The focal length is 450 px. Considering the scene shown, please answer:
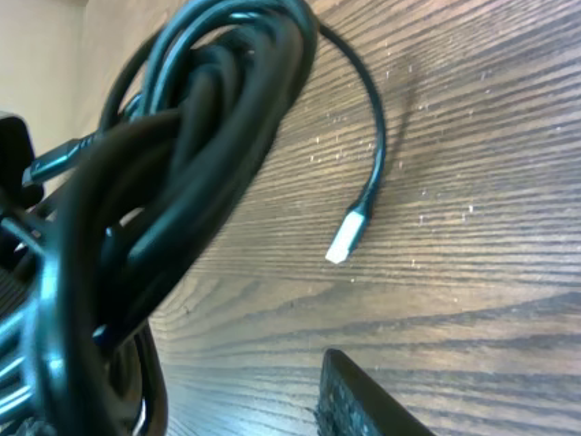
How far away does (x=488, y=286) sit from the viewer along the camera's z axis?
17.4cm

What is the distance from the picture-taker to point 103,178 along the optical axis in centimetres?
6.7

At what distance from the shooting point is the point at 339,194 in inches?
9.36

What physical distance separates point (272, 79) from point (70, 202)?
4.3 centimetres

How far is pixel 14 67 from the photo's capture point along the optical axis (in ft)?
2.529

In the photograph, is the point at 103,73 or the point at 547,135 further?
the point at 103,73

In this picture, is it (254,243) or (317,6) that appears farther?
(254,243)

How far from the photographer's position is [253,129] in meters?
0.078

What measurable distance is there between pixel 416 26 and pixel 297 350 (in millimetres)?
177

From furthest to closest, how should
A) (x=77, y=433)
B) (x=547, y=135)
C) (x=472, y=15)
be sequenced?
(x=472, y=15), (x=547, y=135), (x=77, y=433)

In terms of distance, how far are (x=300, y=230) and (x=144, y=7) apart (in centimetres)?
42.4

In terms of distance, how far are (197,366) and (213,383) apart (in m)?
0.028

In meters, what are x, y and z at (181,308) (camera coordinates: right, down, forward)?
(-0.096, 0.079, 0.382)

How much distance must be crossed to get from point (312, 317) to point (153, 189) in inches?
7.34

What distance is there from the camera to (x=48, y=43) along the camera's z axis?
81.5cm

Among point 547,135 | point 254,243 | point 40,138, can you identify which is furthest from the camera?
point 40,138

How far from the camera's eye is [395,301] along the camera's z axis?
0.206 m

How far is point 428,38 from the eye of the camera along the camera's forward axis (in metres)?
0.200

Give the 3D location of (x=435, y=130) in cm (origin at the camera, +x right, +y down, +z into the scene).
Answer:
(6.0, -3.7, 19.5)

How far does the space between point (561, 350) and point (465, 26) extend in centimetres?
12.5

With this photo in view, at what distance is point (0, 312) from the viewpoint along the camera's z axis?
0.094 meters

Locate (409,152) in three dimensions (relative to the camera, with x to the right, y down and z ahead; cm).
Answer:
(5.2, -2.9, 20.5)

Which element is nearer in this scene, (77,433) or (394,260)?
(77,433)
